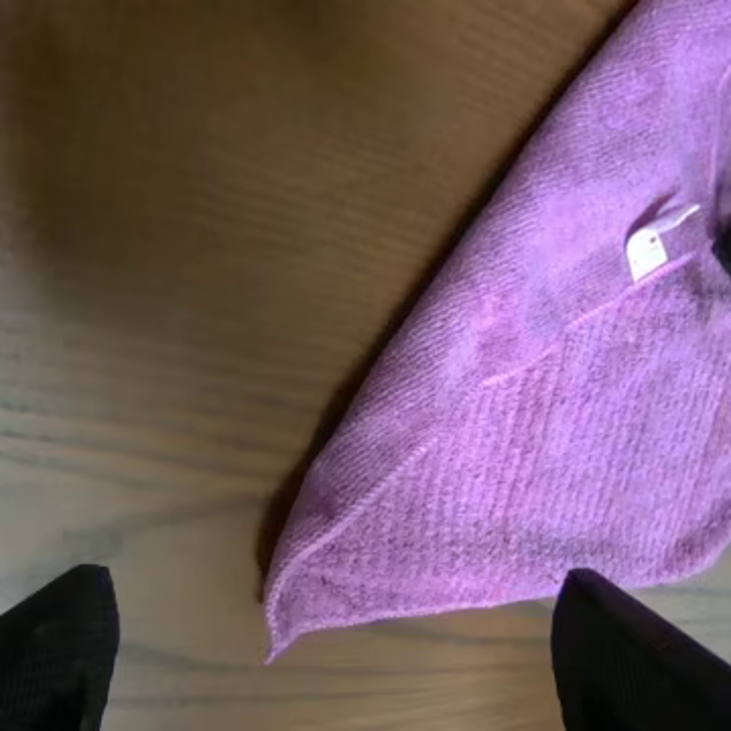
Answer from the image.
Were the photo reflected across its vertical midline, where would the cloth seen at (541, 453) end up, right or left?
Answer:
Left.
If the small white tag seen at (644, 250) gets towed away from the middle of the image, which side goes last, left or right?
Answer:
Left.
